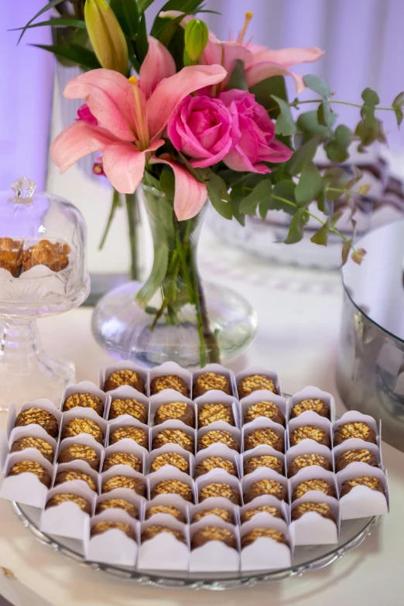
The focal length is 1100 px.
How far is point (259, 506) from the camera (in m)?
0.92
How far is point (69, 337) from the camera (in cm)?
123.9
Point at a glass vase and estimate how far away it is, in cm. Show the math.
Location: (172, 303)
Endpoints: (148, 186), (186, 366)
Apparent span = sqrt((186 - 148)^2 + (366 - 186)^2) = 184 px
Actual span: about 19.1 cm
Distance from the camera = focal length * actual span / apparent span = 1100 * 19.1 / 184 = 114.2 cm
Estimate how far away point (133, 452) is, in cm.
97.0
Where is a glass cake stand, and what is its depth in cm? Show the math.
Location: (210, 580)
Endpoints: (18, 518), (353, 549)
Apparent span = sqrt((353 - 18)^2 + (549 - 518)^2) = 336 px
Actual span: about 27.8 cm
Distance from the camera = focal length * actual span / apparent span = 1100 * 27.8 / 336 = 91.0 cm
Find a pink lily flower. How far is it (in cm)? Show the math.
Location: (134, 121)
Endpoints: (103, 168), (172, 59)
Apparent span = sqrt((172 - 103)^2 + (168 - 59)^2) = 129 px
Actual span: about 11.9 cm
Distance from the camera = focal length * actual span / apparent span = 1100 * 11.9 / 129 = 101.5 cm
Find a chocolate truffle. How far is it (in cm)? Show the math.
Location: (261, 534)
Endpoints: (241, 538), (284, 535)
Apparent span = sqrt((284 - 241)^2 + (538 - 535)^2) = 43 px
Actual span: about 3.5 cm
Distance from the camera = focal length * actual span / apparent span = 1100 * 3.5 / 43 = 89.5 cm
